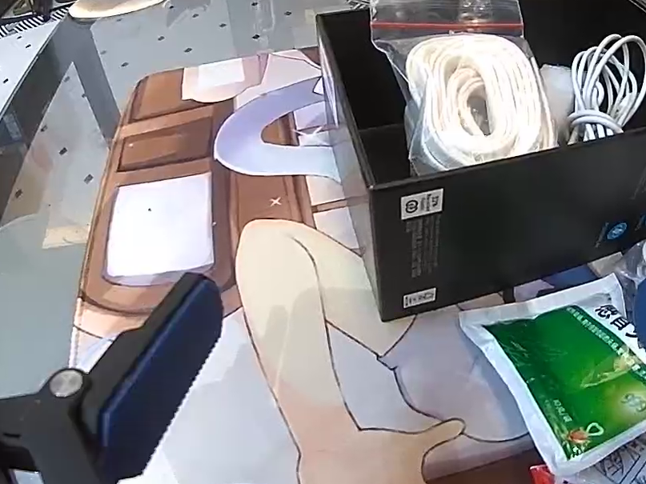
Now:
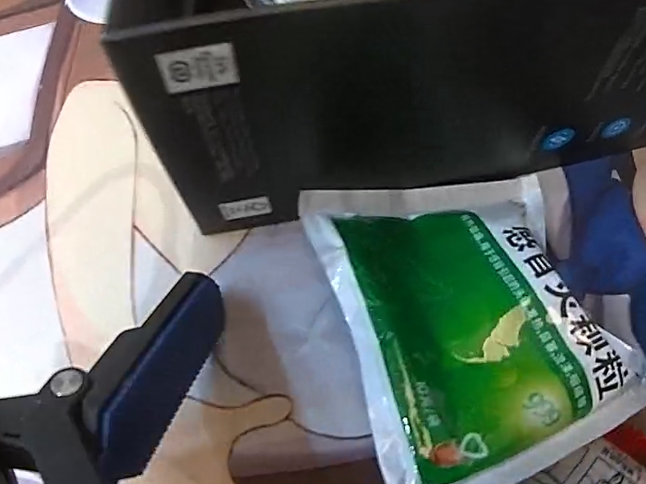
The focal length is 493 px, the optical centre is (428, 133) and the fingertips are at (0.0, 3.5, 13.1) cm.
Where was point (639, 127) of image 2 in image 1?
out of view
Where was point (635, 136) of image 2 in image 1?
out of view
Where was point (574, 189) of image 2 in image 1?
[630, 264]
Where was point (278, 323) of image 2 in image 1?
[446, 373]
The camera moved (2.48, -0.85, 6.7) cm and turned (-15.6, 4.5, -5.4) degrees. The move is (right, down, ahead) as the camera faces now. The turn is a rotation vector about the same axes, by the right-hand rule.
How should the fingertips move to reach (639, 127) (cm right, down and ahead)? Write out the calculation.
Same point in image 1: out of view, so can't triangulate
Depth ~ 14.8 cm
Right of the camera ~ 6.8 cm
Down from the camera ~ -0.2 cm
Offset = (right, down, depth) - fingertips = (6.8, -0.2, 14.8) - (0.0, 3.5, 13.1) = (6.8, -3.7, 1.7) cm
Between the fingers? no
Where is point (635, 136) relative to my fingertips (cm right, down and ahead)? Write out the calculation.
Same point in image 1: out of view, so can't triangulate
Depth ~ 15.3 cm
Right of the camera ~ 6.9 cm
Down from the camera ~ 0.1 cm
Offset = (right, down, depth) - fingertips = (6.9, 0.1, 15.3) - (0.0, 3.5, 13.1) = (6.9, -3.4, 2.2) cm
Between the fingers? no
